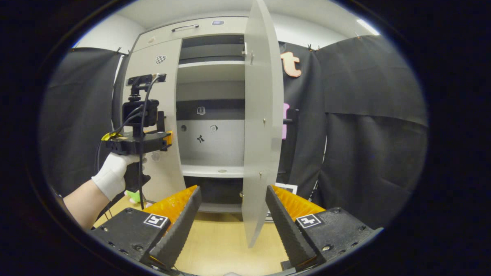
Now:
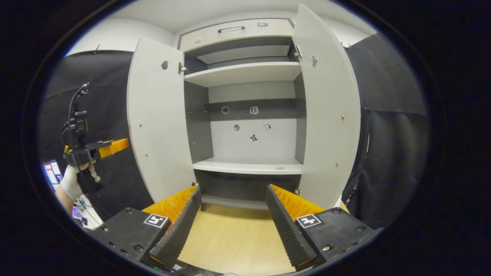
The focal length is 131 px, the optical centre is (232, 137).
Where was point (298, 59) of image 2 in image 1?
[244, 58]
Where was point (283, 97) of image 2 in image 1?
[232, 97]
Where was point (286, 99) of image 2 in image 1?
[235, 99]
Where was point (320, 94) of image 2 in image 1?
[254, 95]
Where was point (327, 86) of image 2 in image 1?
[258, 85]
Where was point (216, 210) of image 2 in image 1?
hidden
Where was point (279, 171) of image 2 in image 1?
[220, 174]
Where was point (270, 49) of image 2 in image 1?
[223, 48]
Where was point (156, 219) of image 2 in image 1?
on the gripper
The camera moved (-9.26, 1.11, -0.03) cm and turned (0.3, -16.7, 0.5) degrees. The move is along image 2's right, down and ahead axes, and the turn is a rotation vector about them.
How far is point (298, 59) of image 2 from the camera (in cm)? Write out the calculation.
Match in image 1: (244, 58)
Lens distortion: too large to triangulate
Depth by eye ≈ 36.0 cm
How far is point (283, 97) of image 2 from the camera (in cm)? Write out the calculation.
Match in image 1: (232, 97)
Lens distortion: too large to triangulate
Depth by eye ≈ 66.5 cm
